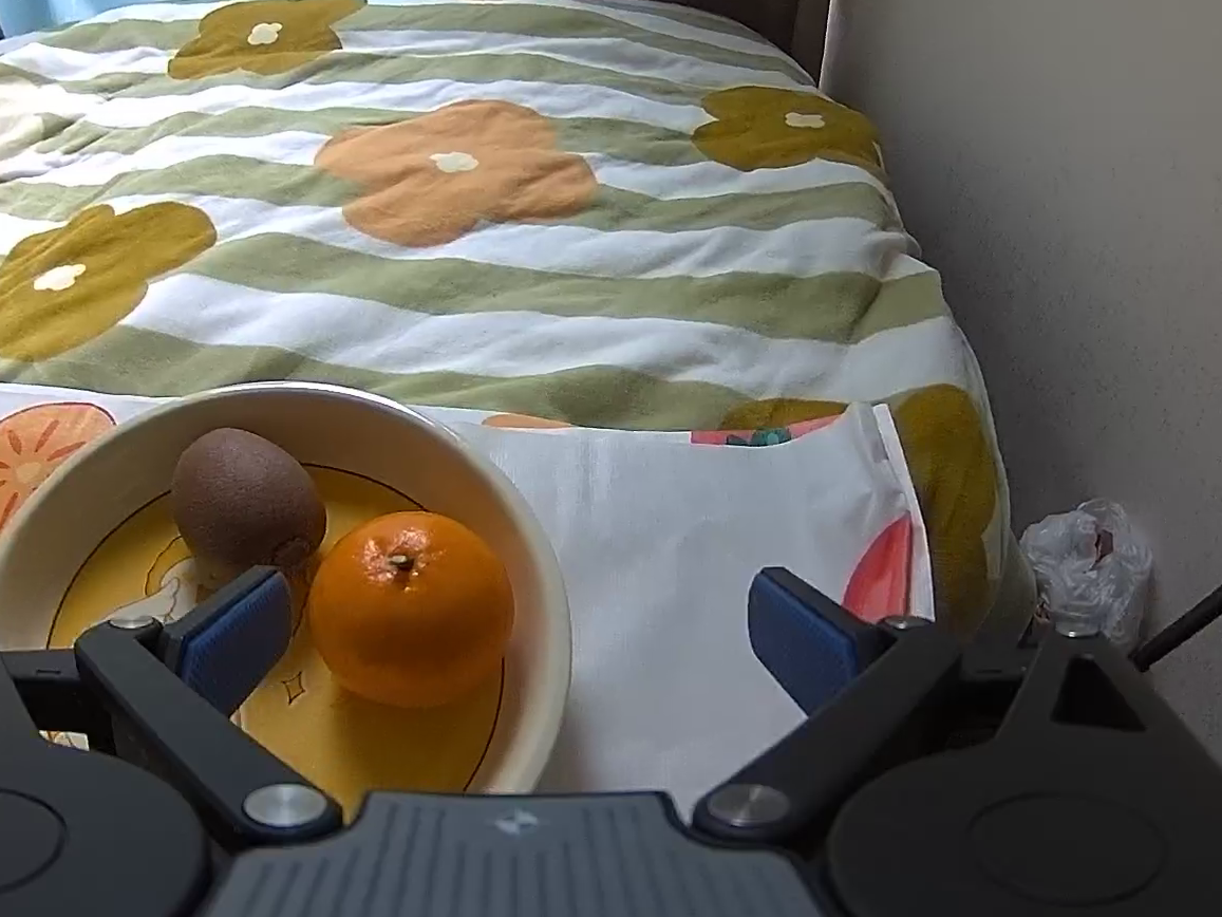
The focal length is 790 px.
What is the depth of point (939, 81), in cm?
88.7
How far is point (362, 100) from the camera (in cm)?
88.6
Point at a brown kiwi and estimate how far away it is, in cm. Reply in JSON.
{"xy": [245, 498], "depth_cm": 24.7}
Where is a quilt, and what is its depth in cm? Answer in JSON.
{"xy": [396, 248], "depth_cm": 69.6}
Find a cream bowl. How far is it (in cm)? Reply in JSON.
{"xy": [545, 586], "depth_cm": 23.4}
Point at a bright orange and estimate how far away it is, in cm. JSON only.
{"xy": [411, 606], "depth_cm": 20.8}
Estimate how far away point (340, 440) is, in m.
0.29
